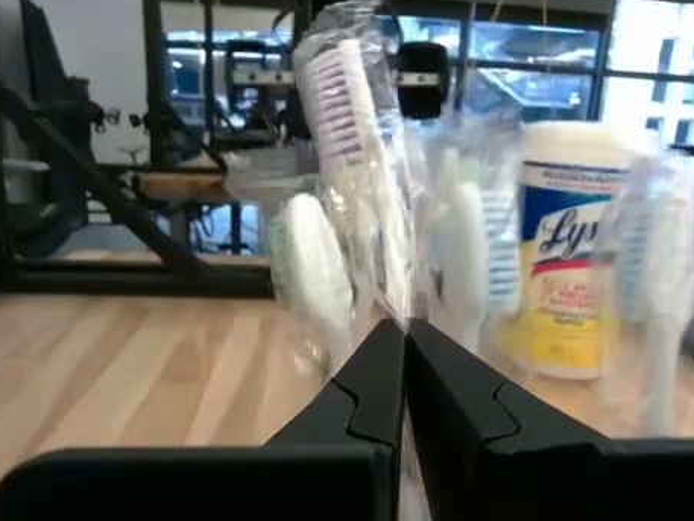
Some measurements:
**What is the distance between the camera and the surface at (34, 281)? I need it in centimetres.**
55.8 cm

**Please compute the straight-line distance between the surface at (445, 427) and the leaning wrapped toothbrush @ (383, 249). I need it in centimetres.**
4.6 cm

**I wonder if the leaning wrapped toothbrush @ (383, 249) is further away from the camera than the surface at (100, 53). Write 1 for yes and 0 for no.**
0

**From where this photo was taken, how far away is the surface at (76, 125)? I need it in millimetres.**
1573 mm

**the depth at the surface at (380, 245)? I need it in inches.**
4.4 in

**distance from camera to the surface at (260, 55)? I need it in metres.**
0.410 m

